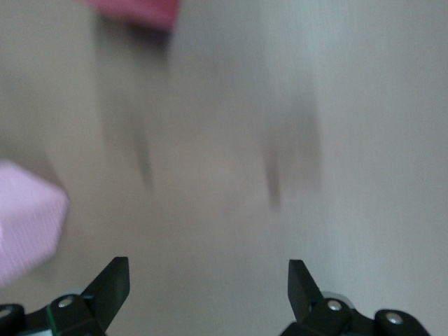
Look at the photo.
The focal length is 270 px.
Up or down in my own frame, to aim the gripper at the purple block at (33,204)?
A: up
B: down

A

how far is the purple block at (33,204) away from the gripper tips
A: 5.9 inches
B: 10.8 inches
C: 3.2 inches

A

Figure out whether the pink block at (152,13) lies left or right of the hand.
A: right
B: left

B

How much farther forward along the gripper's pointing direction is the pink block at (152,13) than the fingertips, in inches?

0.4 inches

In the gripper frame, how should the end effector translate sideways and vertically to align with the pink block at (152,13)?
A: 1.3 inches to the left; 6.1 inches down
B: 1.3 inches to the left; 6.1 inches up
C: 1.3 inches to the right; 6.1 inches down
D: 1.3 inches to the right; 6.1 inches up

B

